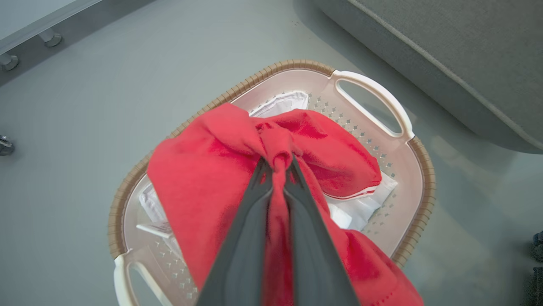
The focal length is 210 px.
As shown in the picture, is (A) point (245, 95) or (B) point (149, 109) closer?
(A) point (245, 95)

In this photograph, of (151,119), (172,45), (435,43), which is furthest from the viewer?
(172,45)

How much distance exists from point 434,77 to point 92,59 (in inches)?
25.17

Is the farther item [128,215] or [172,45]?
[172,45]

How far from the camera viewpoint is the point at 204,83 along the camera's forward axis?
0.40 metres

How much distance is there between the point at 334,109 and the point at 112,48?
46.4 centimetres

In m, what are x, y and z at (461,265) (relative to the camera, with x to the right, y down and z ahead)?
(0.312, 0.196, 0.320)

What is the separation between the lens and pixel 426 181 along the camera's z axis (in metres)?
0.21

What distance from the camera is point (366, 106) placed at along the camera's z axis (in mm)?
399

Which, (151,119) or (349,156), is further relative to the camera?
(151,119)

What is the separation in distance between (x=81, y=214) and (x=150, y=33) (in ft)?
1.22

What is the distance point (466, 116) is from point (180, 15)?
0.60 m

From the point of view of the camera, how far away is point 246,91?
0.781 ft

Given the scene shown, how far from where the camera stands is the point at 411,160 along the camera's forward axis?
0.23 meters

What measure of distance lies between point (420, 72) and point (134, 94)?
20.25 inches

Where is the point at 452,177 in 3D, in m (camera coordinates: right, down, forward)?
(0.330, 0.059, 0.367)

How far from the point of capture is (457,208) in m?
0.35

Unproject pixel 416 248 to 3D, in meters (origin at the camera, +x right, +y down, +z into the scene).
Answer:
(0.236, 0.167, 0.325)

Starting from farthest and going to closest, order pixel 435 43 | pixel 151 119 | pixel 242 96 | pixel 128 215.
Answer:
1. pixel 151 119
2. pixel 435 43
3. pixel 242 96
4. pixel 128 215

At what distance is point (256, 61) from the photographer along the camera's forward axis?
0.42 m

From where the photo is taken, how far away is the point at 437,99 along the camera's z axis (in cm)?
36.6

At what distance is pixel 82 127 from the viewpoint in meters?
0.36

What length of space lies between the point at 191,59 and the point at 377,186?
40.5 cm
